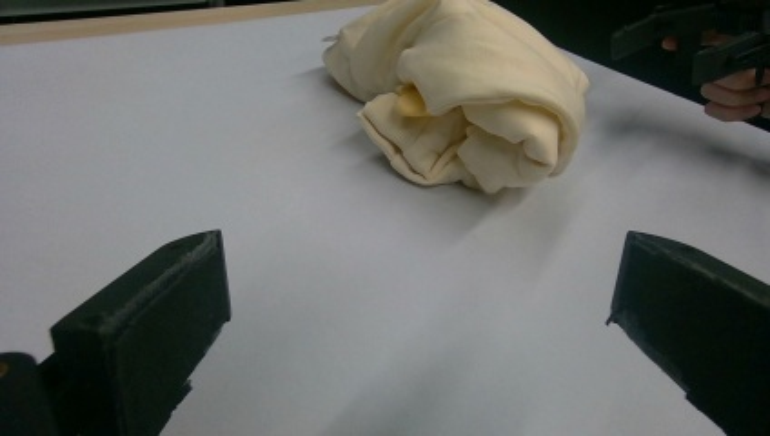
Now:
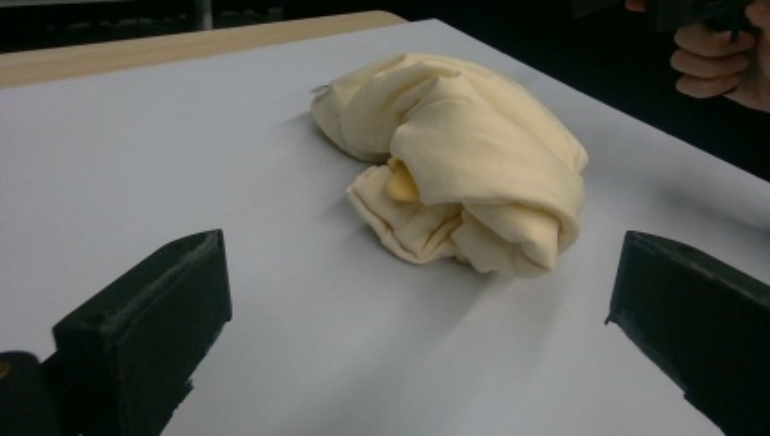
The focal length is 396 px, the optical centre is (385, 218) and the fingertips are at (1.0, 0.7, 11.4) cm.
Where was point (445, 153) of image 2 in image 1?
[448, 61]
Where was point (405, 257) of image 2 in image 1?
[414, 178]
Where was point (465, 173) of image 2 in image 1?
[467, 77]
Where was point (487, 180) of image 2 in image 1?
[488, 80]
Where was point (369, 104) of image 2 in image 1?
[377, 40]
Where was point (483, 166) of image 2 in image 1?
[484, 69]
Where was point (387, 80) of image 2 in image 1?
[393, 14]
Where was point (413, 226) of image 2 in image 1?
[420, 145]
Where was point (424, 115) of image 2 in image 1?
[427, 35]
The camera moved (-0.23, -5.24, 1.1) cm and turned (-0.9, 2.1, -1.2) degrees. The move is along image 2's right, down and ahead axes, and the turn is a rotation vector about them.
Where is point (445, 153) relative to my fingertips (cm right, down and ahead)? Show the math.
Match in image 1: (448, 61)
Lens distortion: small
Corrected for the turn = (448, 61) rotated by (0.9, -2.1, 1.2) degrees = (437, 56)
Shift in y = 56 − 153 = -97 px
Pixels from centre = 56 − 218 = -162 px
Depth = (focal length × move down − pixels from centre × move ahead) ÷ shift = (396 × (-5.24) − (-162) × 1.1) ÷ (-97) = (-2075.04 − (-178.2)) ÷ (-97) = -1896.84 ÷ (-97) = 19.6 cm
Right of the camera = (x − centre x) × depth ÷ focal length = (445 − 385) × 19.6 ÷ 396 = 3.0 cm
Down from the camera = (y − centre y) × depth ÷ focal length = (153 − 218) × 19.6 ÷ 396 = -3.2 cm
Offset = (right, down, depth) − fingertips = (3.0, -3.2, 19.6) − (1.0, 0.7, 11.4) = (2.0, -3.9, 8.2) cm
If I closed now, would that point be between the fingertips? no
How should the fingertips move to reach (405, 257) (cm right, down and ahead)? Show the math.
Match in image 1: (414, 178)
Lens distortion: small
Corrected for the turn = (414, 178) rotated by (0.9, -2.1, 1.2) degrees = (400, 172)
Shift in y = 172 − 257 = -85 px
Pixels from centre = 172 − 218 = -46 px
Depth = (focal length × move down − pixels from centre × move ahead) ÷ shift = (396 × (-5.24) − (-46) × 1.1) ÷ (-85) = (-2075.04 − (-50.6)) ÷ (-85) = -2024.44 ÷ (-85) = 23.8 cm
Right of the camera = (x − centre x) × depth ÷ focal length = (405 − 385) × 23.8 ÷ 396 = 1.2 cm
Down from the camera = (y − centre y) × depth ÷ focal length = (257 − 218) × 23.8 ÷ 396 = 2.3 cm
Offset = (right, down, depth) − fingertips = (1.2, 2.3, 23.8) − (1.0, 0.7, 11.4) = (0.2, 1.6, 12.4) cm
If I closed now, would that point be between the fingertips? no
